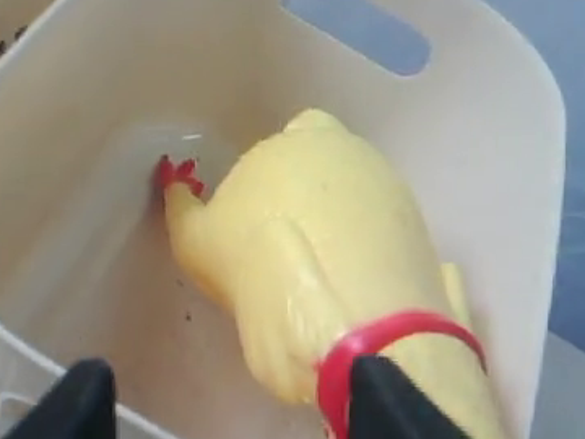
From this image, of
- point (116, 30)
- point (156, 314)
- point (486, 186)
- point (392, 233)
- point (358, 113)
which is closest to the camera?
point (392, 233)

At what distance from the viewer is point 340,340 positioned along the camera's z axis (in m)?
0.217

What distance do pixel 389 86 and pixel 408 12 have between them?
0.127ft

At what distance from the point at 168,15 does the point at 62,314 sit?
5.47 inches

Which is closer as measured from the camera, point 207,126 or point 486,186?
point 486,186

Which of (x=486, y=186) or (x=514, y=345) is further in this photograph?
(x=486, y=186)

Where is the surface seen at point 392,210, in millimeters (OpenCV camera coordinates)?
(32, -3, 257)

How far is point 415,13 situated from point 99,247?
0.180 metres

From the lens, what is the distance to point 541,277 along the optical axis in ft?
0.860

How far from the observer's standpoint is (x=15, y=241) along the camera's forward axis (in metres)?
0.314

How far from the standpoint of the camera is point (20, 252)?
32.4cm

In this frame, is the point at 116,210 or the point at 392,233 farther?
the point at 116,210

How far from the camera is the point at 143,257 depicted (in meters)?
0.378

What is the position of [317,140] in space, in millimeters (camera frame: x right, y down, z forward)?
(9, -27, 278)

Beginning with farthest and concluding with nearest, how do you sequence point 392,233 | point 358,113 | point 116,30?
point 358,113
point 116,30
point 392,233

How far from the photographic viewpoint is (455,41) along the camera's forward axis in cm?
36.3

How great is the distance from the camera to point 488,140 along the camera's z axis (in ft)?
1.146

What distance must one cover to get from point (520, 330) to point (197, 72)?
214 mm

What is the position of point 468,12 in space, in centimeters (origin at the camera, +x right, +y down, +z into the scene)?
(7.6, -9.0, 35.5)

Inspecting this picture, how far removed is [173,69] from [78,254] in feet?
0.329

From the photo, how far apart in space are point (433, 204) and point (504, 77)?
6.4 cm

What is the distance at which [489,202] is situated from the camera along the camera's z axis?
1.074 ft

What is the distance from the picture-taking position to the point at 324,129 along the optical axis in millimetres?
287
